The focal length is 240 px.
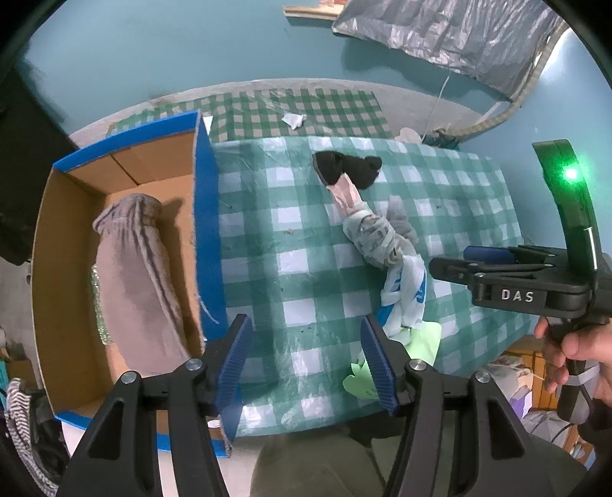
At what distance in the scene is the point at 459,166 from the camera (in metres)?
0.351

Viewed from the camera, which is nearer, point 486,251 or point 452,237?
point 486,251

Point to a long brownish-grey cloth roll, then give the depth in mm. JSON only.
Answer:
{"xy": [138, 283], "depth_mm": 196}

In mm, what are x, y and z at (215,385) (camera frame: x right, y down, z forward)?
(-31, 44, 68)

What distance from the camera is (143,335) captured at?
19.5 centimetres

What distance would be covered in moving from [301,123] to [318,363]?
2.433 feet

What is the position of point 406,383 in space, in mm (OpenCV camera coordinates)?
(37, 45, 70)

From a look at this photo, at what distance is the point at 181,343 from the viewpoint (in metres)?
0.207

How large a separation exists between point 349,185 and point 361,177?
36 mm

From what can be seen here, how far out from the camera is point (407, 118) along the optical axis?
3.102 feet

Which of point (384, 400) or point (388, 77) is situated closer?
point (384, 400)

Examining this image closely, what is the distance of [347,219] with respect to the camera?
0.860ft

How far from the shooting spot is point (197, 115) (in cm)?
18.0

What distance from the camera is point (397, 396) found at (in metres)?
0.065

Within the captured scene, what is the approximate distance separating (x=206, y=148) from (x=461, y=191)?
40.4cm

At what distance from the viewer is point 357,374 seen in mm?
226

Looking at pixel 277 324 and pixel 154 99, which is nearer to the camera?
pixel 277 324

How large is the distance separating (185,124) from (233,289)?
0.189 meters
